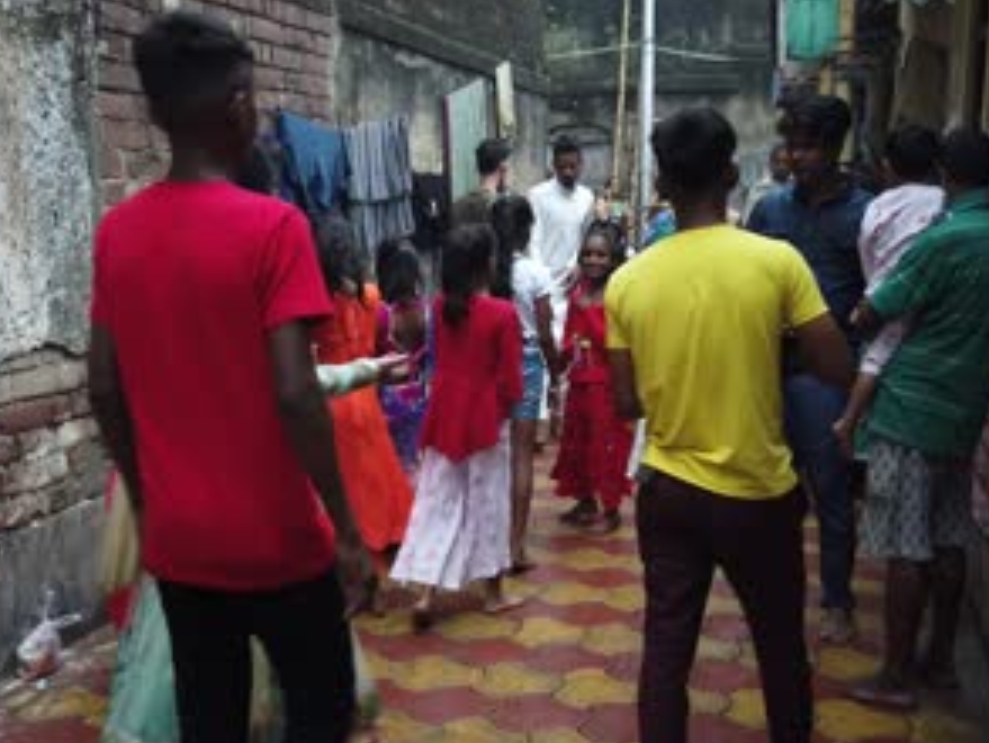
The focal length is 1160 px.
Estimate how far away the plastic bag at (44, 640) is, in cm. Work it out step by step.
Edge pixels: (55, 594), (17, 671)
True span ≈ 30.1 cm
Apparent span = √((55 - 17)² + (671 - 594)²) = 86 px
Depth = focal length · true span / apparent span = 1160 · 30.1 / 86 = 406.0 cm
